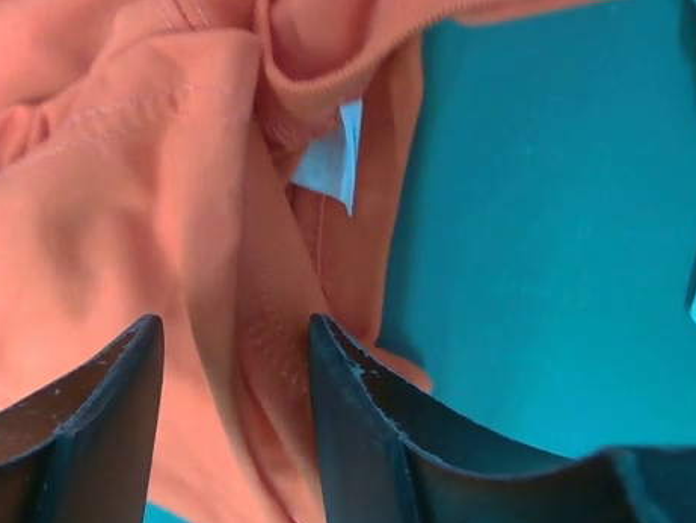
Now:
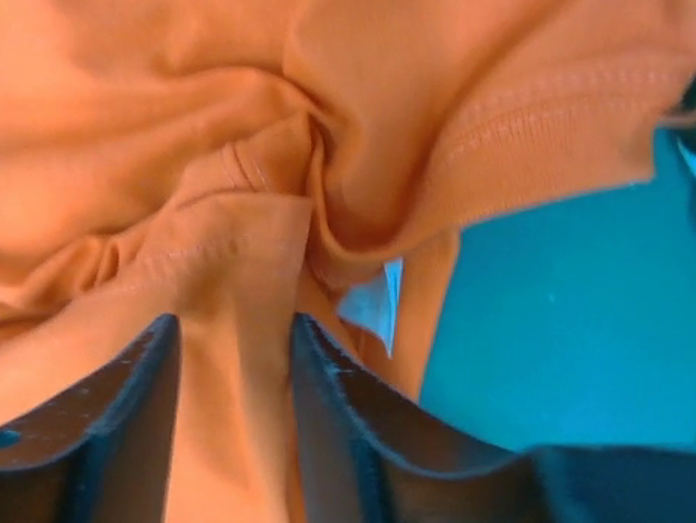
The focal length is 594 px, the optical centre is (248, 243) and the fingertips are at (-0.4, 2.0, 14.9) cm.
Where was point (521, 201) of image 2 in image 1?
out of view
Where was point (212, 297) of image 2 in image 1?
[151, 162]
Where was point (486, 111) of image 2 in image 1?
out of view
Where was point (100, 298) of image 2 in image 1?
[25, 165]
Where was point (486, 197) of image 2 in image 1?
out of view
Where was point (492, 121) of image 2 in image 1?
out of view
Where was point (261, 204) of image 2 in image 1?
[202, 43]
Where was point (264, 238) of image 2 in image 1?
[207, 86]
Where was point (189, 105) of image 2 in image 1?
out of view
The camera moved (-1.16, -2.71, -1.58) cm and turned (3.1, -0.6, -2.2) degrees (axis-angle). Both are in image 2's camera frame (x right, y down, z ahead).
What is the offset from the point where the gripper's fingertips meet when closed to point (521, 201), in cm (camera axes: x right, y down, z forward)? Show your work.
In image 1: out of view, so can't triangulate
Depth ≈ 13.0 cm
Right of the camera = (x - centre x) × depth / focal length = (521 - 248) × 13.0 / 594 = 6.0 cm
Down from the camera = (y - centre y) × depth / focal length = (201 - 243) × 13.0 / 594 = -0.9 cm
From the fingertips = (right, down, depth) - fingertips = (6.0, -0.9, 13.0) - (-0.4, 2.0, 14.9) = (6.4, -2.9, -1.9) cm
Between the fingers? no
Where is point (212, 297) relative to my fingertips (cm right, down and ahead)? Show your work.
In image 1: (151, 162)
Lens distortion: small
With the camera's turn undone = (151, 162) rotated by (-3.1, 0.6, 2.2) degrees = (160, 191)
Disparity in y = 191 - 297 = -106 px
Pixels from centre = 191 - 243 = -52 px
Depth = (focal length × move down - pixels from centre × move ahead) / disparity = (594 × (-2.71) - (-52) × (-1.58)) / (-106) = (-1609.74 - 82.16) / (-106) = -1691.9 / (-106) = 16.0 cm
Right of the camera = (x - centre x) × depth / focal length = (212 - 248) × 16.0 / 594 = -1.0 cm
Down from the camera = (y - centre y) × depth / focal length = (297 - 243) × 16.0 / 594 = 1.5 cm
From the fingertips = (right, down, depth) - fingertips = (-1.0, 1.5, 16.0) - (-0.4, 2.0, 14.9) = (-0.6, -0.5, 1.1) cm
Between the fingers? maybe
